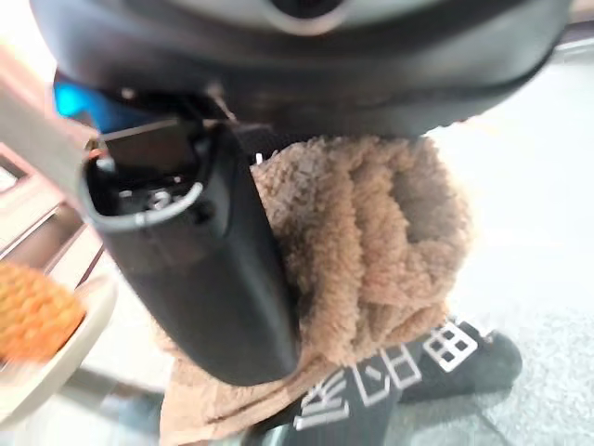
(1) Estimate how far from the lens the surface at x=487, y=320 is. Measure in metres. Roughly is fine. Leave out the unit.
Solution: 0.41
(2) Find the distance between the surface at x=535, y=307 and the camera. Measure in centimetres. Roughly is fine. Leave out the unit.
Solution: 39
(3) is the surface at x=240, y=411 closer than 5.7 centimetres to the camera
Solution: Nope.
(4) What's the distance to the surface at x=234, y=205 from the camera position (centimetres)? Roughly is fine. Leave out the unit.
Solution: 6
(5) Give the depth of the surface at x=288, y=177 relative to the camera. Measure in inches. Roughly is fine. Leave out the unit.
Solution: 3
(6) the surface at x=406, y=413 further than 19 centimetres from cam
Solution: Yep.
